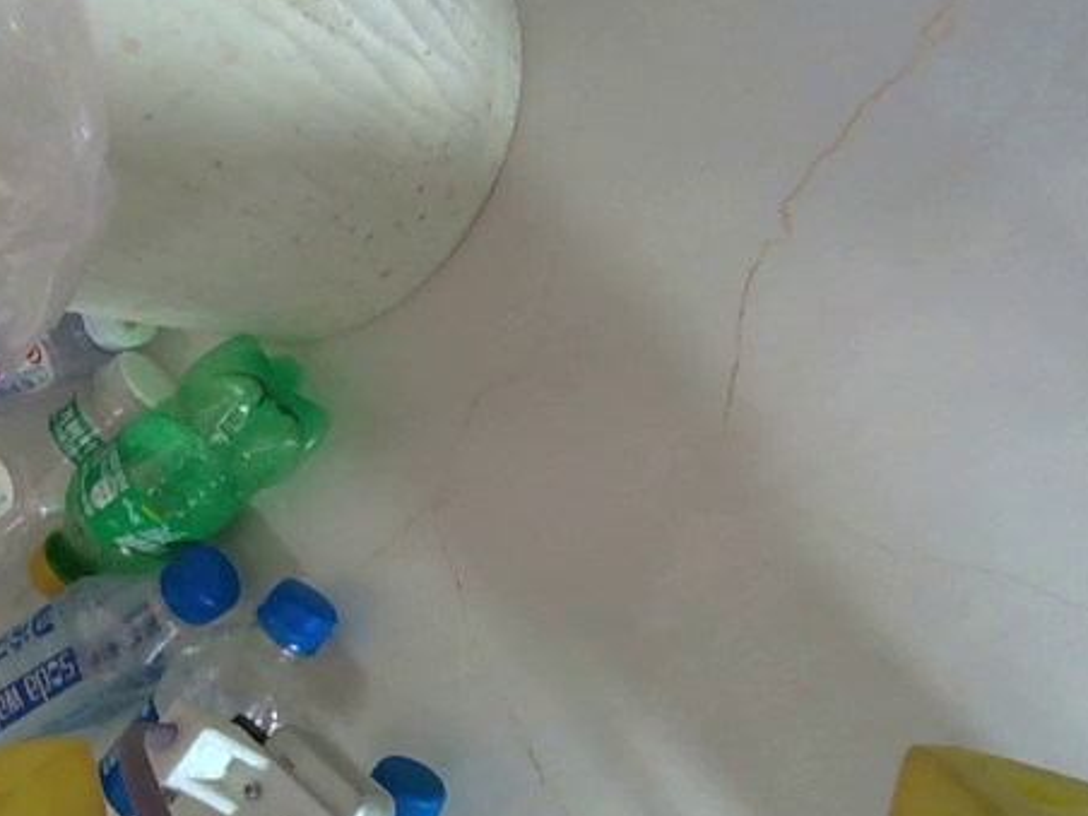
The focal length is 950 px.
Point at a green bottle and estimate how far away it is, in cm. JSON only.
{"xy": [176, 475], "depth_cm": 38.6}
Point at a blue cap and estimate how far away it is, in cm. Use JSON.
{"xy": [417, 788], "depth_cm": 36.2}
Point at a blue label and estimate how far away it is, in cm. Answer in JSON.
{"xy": [58, 672], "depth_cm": 40.5}
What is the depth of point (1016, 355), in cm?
30.4
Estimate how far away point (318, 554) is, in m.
0.42
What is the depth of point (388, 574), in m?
0.40
